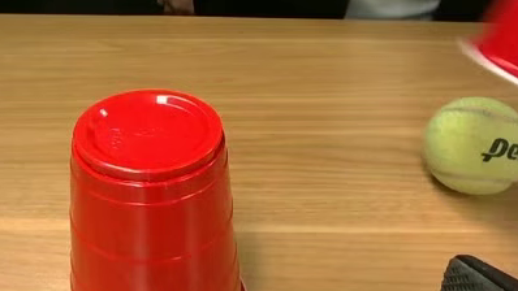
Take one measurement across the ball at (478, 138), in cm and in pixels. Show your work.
True span ≈ 6.3 cm
Endpoints: (478, 98), (478, 194)
Apparent span = 194 - 98 = 96 px
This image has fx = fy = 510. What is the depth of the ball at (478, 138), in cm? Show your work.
Depth = focal length × true span / apparent span = 510 × 6.3 / 96 = 33.5 cm
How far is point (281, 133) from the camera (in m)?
0.405
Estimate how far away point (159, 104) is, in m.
0.220
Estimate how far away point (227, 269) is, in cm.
22.1
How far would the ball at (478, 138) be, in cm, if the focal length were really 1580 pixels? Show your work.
Depth = focal length × true span / apparent span = 1580 × 6.3 / 96 = 103.7 cm
